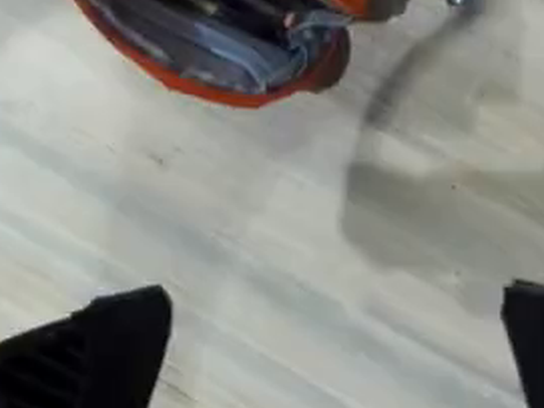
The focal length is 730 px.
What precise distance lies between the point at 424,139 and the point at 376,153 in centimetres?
2.5

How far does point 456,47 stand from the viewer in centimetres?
33.6

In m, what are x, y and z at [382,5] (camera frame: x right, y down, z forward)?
(0.051, -0.091, 0.342)

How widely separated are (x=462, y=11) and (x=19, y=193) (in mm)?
267

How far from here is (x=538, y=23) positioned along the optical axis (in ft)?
1.05

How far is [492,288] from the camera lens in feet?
1.18

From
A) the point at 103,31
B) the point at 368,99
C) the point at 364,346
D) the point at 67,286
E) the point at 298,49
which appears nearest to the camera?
the point at 103,31

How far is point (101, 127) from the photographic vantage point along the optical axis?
1.339 feet

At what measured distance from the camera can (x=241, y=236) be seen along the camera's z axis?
1.305 ft

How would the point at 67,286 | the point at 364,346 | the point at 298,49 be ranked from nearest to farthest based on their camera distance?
the point at 298,49, the point at 364,346, the point at 67,286

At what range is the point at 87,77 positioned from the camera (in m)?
0.40

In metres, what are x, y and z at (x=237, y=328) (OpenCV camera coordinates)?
(-0.019, 0.071, 0.415)

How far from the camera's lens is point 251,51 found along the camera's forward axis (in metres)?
0.32

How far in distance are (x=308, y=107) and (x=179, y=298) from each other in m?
0.14

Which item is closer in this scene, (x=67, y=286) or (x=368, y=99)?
(x=368, y=99)

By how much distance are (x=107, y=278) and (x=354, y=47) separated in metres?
0.20

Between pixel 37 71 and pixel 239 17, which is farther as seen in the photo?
pixel 37 71

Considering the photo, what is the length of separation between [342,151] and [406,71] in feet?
0.17

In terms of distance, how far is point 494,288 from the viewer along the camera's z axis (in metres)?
0.36

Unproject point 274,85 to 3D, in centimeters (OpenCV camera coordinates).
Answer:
(0.1, -4.9, 31.0)

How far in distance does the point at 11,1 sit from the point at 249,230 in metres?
0.17

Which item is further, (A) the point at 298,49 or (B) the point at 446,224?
(B) the point at 446,224

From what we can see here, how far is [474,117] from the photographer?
13.43 inches
